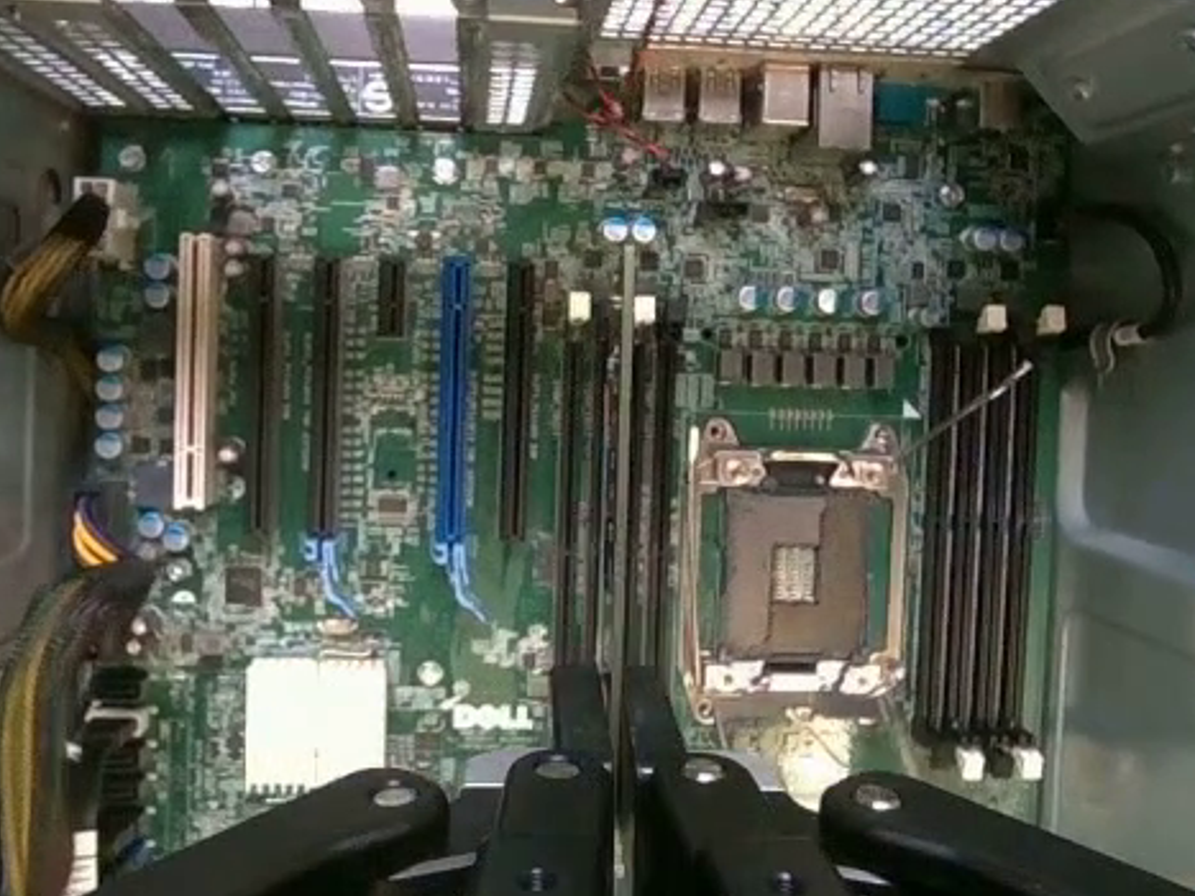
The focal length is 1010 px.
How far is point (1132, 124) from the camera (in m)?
0.266
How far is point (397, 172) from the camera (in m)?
0.329
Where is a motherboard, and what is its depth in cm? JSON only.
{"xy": [466, 416], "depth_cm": 33.0}
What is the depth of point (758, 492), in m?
0.336
